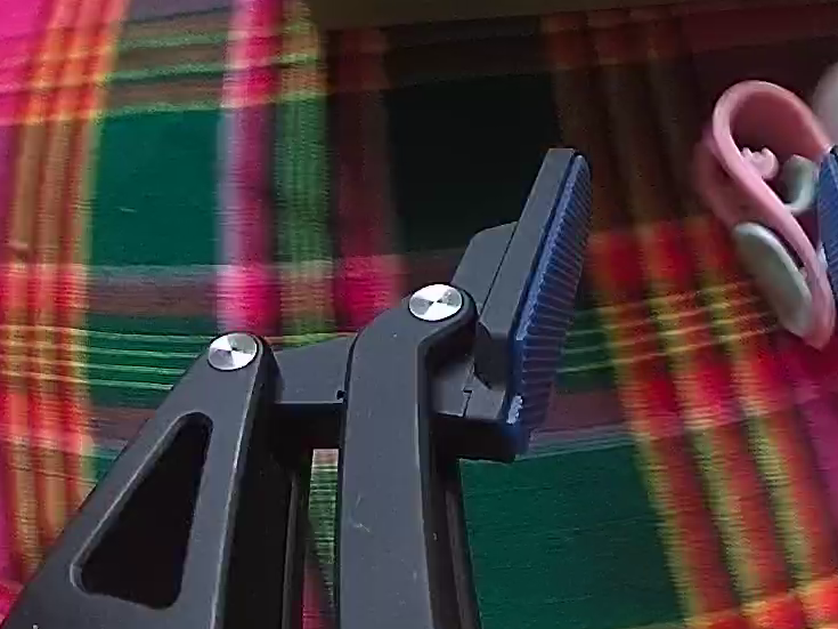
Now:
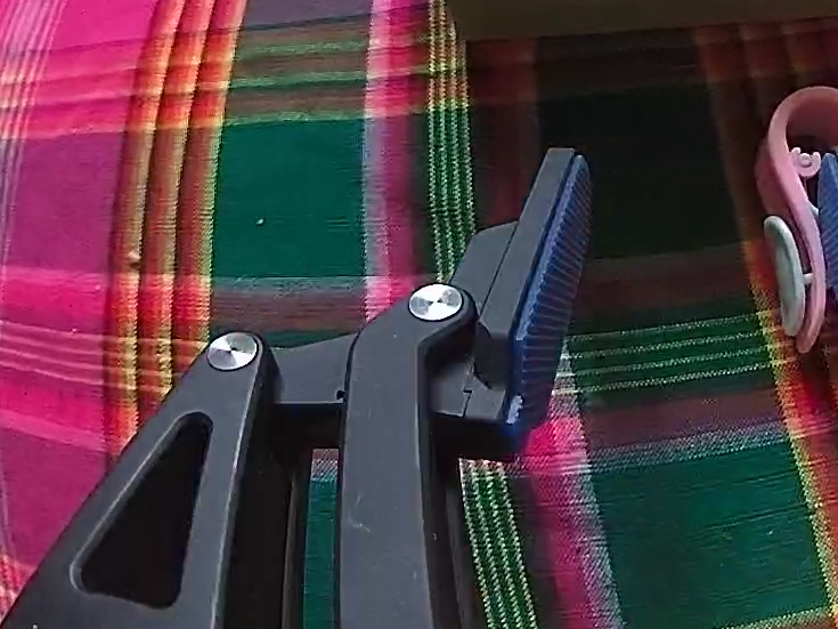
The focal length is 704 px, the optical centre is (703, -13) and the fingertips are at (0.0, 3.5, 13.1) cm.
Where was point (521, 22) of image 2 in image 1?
[371, 9]
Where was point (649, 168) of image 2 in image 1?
[491, 156]
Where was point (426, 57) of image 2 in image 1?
[286, 47]
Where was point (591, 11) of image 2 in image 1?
out of view
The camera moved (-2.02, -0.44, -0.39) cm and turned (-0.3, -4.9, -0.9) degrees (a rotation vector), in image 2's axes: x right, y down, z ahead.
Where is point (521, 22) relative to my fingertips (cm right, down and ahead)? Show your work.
Same point in image 1: (371, 9)
Lens distortion: too large to triangulate
Depth by eye: about 14.9 cm
Right of the camera = (x - centre x) * depth / focal length = (521 - 703) * 14.9 / 704 = -3.9 cm
Down from the camera = (y - centre y) * depth / focal length = (22 - (-13)) * 14.9 / 704 = 0.7 cm
From the fingertips = (right, down, depth) - fingertips = (-3.9, 0.7, 14.9) - (0.0, 3.5, 13.1) = (-3.9, -2.8, 1.8) cm
Between the fingers? no
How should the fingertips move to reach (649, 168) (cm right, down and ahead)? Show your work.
Same point in image 1: (491, 156)
Lens distortion: too large to triangulate
Depth by eye: about 14.2 cm
Right of the camera = (x - centre x) * depth / focal length = (649 - 703) * 14.2 / 704 = -1.1 cm
Down from the camera = (y - centre y) * depth / focal length = (168 - (-13)) * 14.2 / 704 = 3.7 cm
From the fingertips = (right, down, depth) - fingertips = (-1.1, 3.7, 14.2) - (0.0, 3.5, 13.1) = (-1.1, 0.2, 1.1) cm
Between the fingers? maybe
